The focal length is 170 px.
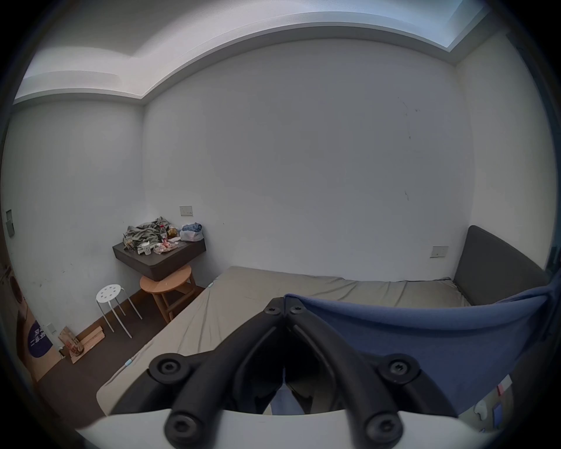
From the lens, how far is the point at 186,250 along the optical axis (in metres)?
1.248

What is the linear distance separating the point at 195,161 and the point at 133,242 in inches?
37.90

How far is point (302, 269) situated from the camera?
1.270 m

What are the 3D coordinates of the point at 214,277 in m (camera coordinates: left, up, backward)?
(0.694, -0.546, -1.595)

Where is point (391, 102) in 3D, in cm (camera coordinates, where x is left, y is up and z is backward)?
(-74.4, 82.7, -75.2)

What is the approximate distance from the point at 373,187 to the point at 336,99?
64.2 centimetres

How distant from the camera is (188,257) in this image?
1.272m

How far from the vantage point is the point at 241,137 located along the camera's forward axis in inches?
44.08

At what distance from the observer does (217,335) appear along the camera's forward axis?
720 mm

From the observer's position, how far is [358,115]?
859mm

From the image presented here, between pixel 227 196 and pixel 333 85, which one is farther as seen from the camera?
pixel 227 196

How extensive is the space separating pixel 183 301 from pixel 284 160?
1367 millimetres

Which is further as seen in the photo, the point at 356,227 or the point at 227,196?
the point at 227,196

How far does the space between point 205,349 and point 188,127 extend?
1.701 metres

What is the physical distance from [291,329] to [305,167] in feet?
3.557

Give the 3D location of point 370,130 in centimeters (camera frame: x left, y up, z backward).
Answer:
(-58.1, 61.3, -86.4)

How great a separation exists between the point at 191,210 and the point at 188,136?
2.317 ft

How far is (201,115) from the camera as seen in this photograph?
115.5cm

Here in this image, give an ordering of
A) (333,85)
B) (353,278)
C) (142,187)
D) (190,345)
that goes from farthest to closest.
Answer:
(142,187)
(353,278)
(333,85)
(190,345)

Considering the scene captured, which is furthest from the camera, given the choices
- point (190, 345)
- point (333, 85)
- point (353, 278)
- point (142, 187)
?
point (142, 187)

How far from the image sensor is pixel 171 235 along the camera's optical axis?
1.439 m

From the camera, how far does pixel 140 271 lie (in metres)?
1.018
